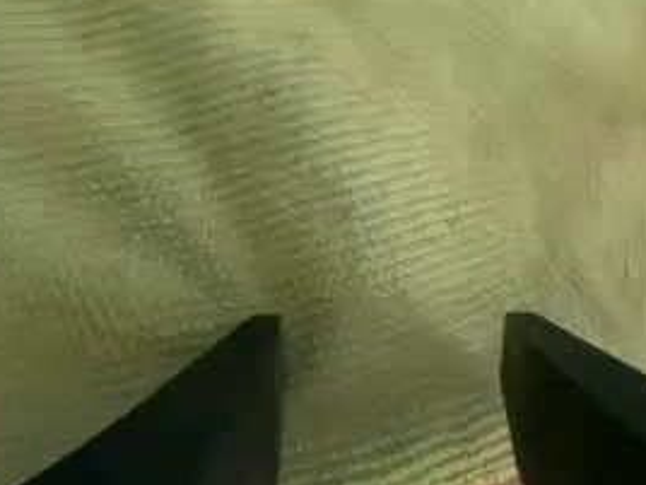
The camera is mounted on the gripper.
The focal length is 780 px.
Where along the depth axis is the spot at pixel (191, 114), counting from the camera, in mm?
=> 119
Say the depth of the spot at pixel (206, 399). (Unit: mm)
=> 78
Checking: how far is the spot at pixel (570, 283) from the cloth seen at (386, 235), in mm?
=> 36
